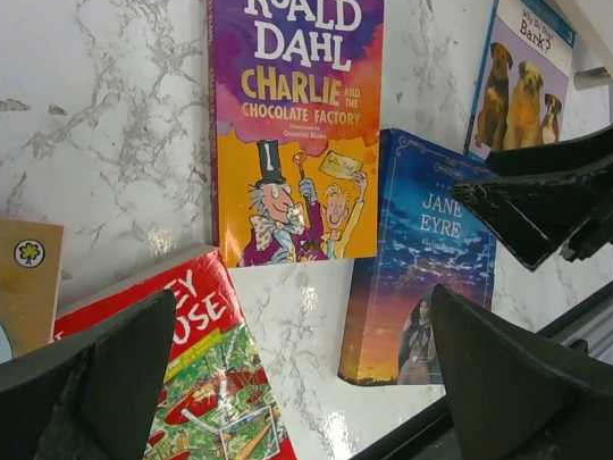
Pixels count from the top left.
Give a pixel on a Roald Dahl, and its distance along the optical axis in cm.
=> (294, 115), 31.2 centimeters
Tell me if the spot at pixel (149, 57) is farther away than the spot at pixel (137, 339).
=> Yep
